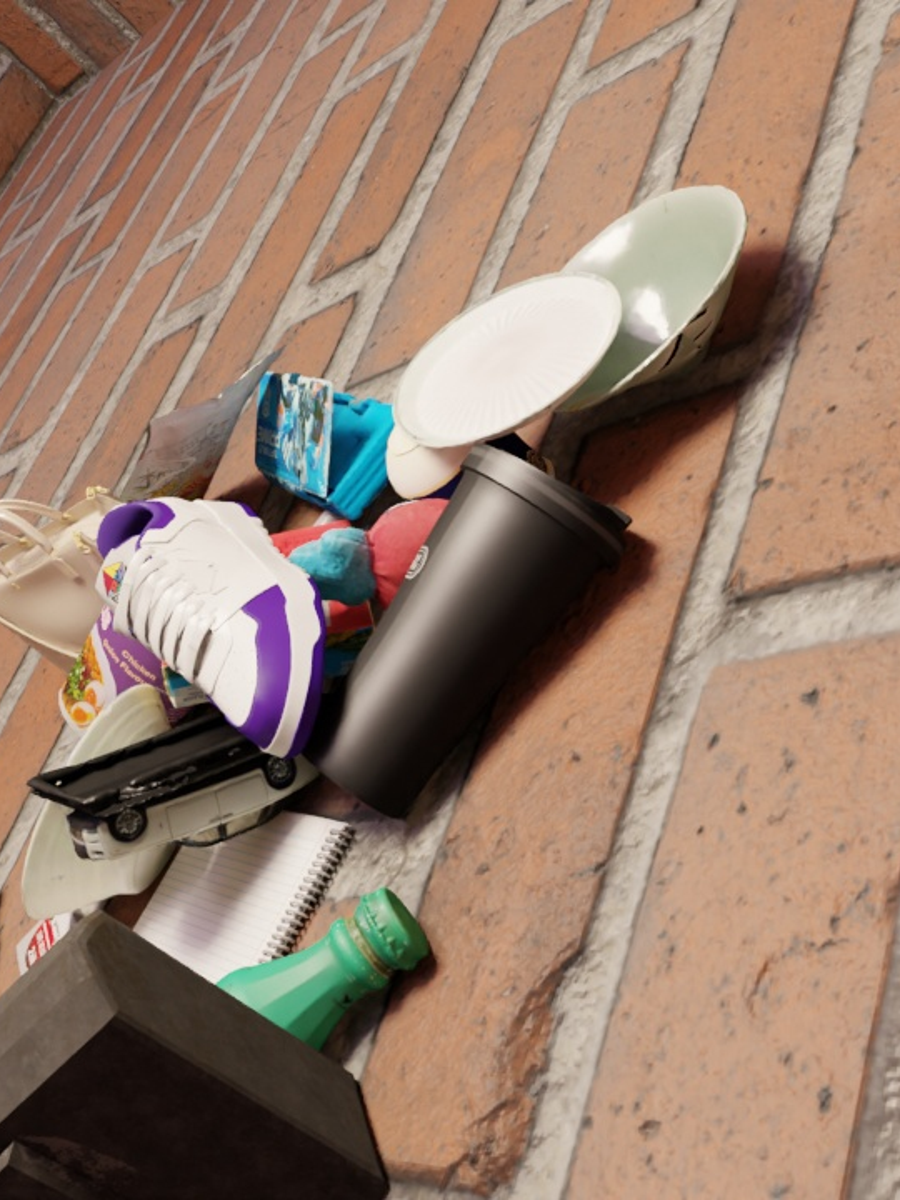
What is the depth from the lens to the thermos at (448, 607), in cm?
89.1
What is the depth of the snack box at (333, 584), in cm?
107.0
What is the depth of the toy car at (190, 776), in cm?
96.4
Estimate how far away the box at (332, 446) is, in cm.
118.5
